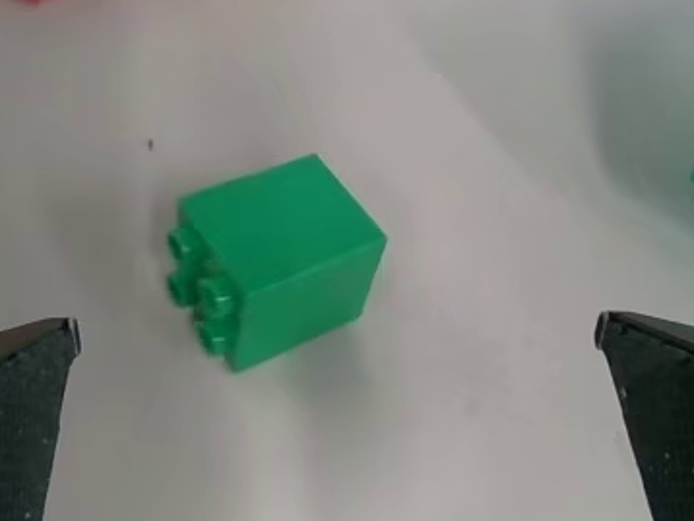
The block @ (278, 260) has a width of 2.0 inches.
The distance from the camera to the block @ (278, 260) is 6.8 inches.
